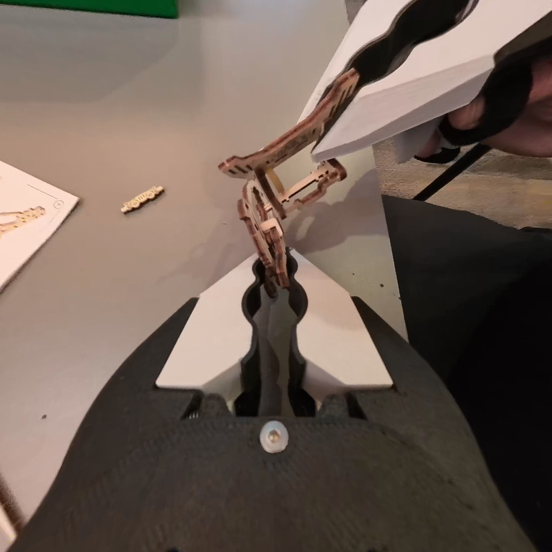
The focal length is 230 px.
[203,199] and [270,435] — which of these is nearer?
[270,435]

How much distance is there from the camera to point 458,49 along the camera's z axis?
0.080 meters

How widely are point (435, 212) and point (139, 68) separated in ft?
1.010

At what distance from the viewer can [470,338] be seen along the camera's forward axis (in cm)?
17.7

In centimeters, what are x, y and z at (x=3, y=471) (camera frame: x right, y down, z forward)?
(-14.0, 10.0, 11.9)

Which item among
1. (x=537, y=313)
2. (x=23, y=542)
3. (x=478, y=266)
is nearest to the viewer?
(x=23, y=542)

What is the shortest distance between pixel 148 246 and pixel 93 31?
215mm

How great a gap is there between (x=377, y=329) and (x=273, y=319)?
8.8 centimetres

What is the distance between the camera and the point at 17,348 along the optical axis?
13.4 centimetres

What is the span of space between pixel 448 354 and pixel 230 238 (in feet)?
0.592

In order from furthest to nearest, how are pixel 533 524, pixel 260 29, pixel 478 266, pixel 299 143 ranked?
pixel 260 29 → pixel 478 266 → pixel 533 524 → pixel 299 143

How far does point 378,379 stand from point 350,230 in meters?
0.142

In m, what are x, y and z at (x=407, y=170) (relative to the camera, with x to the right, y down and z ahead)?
(0.632, -0.507, 1.113)

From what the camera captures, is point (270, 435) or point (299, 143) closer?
point (270, 435)

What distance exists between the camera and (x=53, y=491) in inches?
1.78

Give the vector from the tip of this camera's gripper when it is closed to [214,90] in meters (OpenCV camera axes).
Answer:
(-0.055, -0.150, 0.055)

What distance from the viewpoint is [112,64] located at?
199 millimetres

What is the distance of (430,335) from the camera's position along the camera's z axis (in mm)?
172

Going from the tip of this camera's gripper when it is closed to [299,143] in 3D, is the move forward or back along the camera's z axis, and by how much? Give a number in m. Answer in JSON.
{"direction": "back", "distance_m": 0.054}

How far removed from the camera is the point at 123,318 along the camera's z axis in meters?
0.146

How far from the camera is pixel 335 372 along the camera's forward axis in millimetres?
66

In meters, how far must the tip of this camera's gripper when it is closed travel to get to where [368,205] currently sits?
0.099

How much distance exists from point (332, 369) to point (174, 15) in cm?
33.5

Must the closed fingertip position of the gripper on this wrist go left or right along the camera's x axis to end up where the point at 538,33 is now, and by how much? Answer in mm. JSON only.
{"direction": "right", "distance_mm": 84}

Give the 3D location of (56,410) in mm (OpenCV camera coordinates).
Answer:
(-122, 74, 129)

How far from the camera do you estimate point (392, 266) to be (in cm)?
18.1

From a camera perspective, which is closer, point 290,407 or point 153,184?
point 290,407
